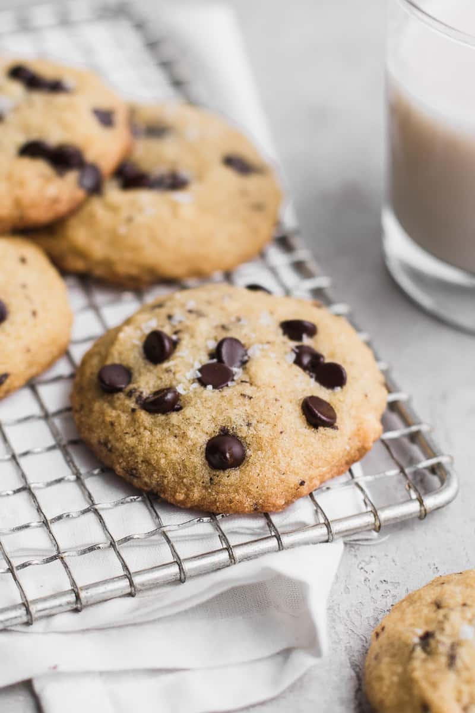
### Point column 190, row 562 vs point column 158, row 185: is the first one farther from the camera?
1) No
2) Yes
1

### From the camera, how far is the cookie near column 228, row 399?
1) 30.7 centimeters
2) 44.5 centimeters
1

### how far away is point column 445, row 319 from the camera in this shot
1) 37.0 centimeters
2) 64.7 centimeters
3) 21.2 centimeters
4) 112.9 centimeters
1

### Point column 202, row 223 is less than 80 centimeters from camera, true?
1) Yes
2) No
1

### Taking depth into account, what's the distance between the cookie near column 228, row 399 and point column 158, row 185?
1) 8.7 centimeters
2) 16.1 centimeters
1

